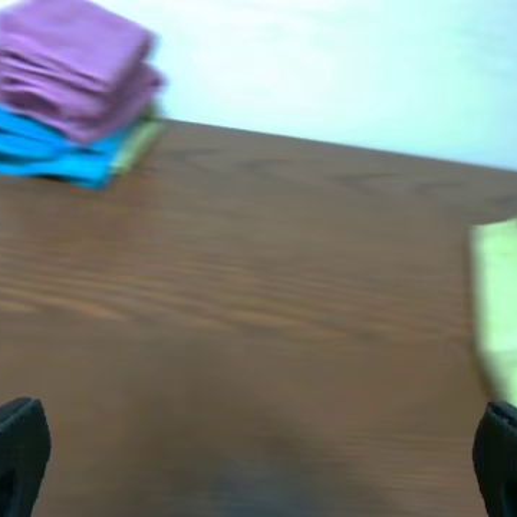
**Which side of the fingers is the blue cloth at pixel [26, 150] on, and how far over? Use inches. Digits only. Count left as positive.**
+8.2

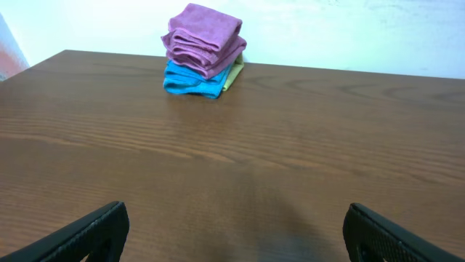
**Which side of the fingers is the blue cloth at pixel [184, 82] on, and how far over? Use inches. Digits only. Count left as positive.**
+3.7

